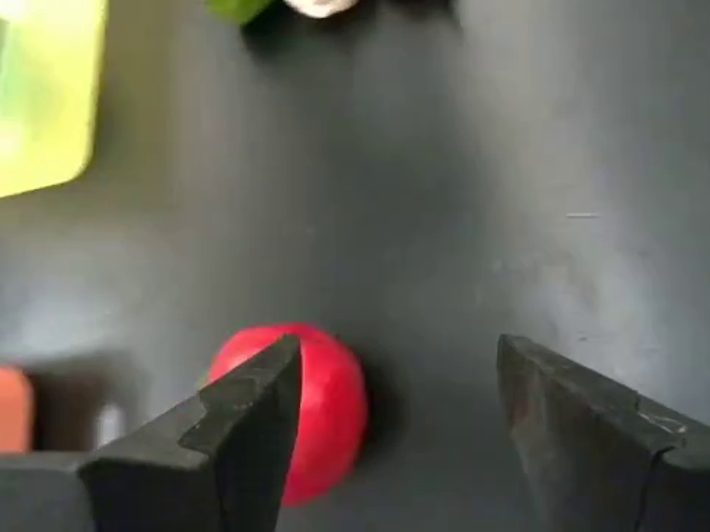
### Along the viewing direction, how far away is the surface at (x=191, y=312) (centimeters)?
25.8 cm

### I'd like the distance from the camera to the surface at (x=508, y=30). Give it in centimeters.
23.3 cm

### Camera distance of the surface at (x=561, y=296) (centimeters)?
19.8 cm

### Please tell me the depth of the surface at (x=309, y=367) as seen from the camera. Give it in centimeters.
17.2 cm

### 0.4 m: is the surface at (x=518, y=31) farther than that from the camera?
no

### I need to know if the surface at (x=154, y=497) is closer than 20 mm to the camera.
no

